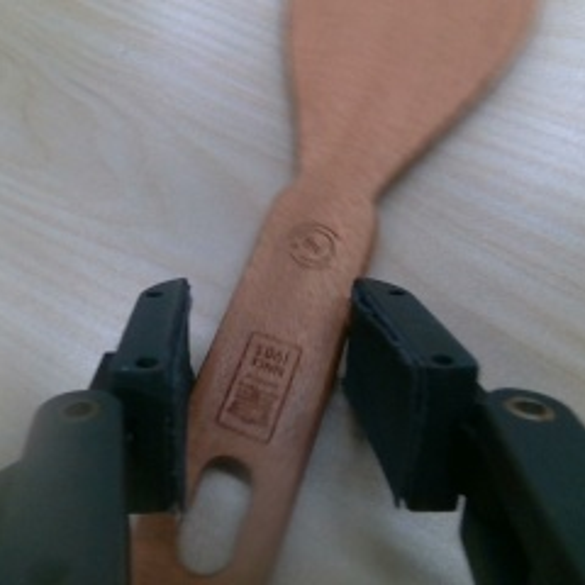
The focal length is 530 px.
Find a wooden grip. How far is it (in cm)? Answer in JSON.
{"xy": [264, 381], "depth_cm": 8.8}
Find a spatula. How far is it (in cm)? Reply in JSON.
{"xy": [398, 59], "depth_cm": 14.4}
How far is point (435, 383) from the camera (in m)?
0.068
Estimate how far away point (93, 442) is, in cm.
6.1
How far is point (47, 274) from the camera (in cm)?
12.5
